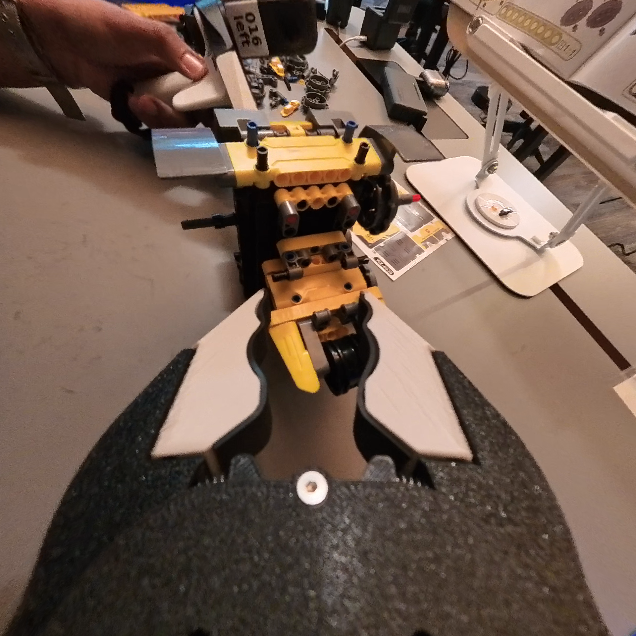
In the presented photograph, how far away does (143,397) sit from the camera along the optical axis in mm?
75

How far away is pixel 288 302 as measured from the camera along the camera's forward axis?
0.448ft

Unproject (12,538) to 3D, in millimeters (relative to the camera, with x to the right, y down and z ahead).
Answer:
(-149, 107, 130)

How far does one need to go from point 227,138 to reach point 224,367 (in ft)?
0.355

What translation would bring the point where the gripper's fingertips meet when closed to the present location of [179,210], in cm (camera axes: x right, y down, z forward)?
(-12.9, -8.5, 9.4)

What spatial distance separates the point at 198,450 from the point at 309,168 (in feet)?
0.377

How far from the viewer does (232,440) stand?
2.54 inches

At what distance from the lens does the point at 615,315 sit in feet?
1.036

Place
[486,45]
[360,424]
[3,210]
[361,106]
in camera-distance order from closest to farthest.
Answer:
[360,424], [3,210], [486,45], [361,106]

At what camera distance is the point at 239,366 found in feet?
0.281

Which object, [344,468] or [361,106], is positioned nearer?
[344,468]

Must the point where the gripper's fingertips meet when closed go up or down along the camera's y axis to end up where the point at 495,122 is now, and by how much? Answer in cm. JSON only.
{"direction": "up", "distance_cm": 21.7}

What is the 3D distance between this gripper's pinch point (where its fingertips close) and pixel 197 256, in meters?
0.133

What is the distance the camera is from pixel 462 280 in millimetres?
288

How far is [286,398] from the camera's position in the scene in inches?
7.46

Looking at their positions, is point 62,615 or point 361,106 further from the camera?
point 361,106

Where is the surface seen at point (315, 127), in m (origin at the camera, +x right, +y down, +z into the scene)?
(-0.001, -0.099, 0.139)

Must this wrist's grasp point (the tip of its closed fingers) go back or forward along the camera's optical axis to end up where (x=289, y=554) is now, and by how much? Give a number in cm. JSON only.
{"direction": "back", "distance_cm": 10.9}

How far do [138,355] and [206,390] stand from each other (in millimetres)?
137

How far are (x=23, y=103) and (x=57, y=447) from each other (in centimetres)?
34.2

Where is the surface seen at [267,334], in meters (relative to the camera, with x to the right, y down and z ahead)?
(-0.039, 0.013, 0.207)

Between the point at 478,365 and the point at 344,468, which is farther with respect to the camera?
the point at 478,365

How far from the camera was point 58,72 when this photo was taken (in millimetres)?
227

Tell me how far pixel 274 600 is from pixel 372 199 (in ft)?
0.487

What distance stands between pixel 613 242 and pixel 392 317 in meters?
2.785

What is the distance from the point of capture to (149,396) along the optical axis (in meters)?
0.075

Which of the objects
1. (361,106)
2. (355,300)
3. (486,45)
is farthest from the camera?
(361,106)
